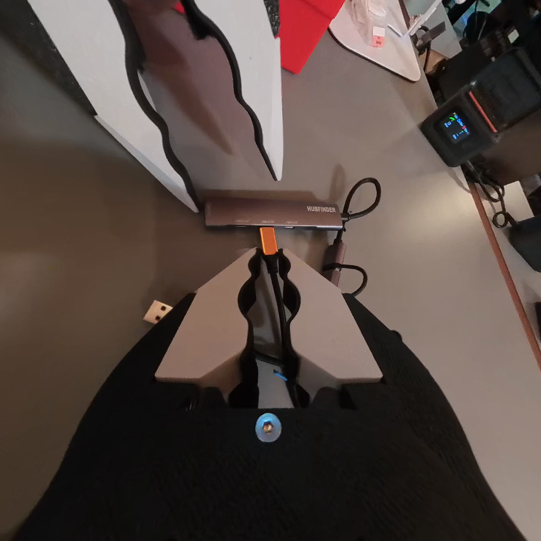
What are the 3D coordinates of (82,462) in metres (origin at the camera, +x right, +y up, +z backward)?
(-0.040, -0.041, -0.048)

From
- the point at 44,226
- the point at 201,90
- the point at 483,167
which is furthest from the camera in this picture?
the point at 483,167

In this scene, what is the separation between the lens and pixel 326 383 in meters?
0.065

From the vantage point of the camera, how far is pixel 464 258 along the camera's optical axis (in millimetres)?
261

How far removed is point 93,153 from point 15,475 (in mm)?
156

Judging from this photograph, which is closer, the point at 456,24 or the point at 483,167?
the point at 483,167

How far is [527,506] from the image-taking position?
200mm

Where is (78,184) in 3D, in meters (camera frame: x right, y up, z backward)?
(-0.106, 0.047, -0.125)

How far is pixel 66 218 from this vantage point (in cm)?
11.9

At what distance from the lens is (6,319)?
0.332ft

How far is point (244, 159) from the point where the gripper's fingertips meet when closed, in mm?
77

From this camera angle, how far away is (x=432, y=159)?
28.8 centimetres

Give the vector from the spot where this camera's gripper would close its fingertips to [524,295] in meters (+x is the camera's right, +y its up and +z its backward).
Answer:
(0.330, -0.046, -0.141)

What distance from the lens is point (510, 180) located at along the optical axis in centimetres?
35.0

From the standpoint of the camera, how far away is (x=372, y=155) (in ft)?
0.788

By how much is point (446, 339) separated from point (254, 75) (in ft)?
0.842

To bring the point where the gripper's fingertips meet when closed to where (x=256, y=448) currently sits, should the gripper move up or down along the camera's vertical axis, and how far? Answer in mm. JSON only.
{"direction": "down", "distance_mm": 50}

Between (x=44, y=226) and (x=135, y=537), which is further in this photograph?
(x=44, y=226)

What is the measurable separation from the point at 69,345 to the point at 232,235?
4.03 inches

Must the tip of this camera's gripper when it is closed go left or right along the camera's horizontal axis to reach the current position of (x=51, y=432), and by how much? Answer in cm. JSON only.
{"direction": "left", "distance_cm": 9.4}

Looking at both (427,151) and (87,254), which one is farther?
(427,151)

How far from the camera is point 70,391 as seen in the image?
0.104 m

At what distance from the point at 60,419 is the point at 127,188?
0.120 meters

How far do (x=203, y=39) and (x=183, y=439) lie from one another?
0.247 meters

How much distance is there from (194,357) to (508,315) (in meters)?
0.362

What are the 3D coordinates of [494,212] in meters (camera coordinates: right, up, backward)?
(0.316, 0.081, -0.320)

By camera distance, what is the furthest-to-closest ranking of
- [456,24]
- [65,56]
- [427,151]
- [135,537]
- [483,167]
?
1. [456,24]
2. [483,167]
3. [427,151]
4. [65,56]
5. [135,537]
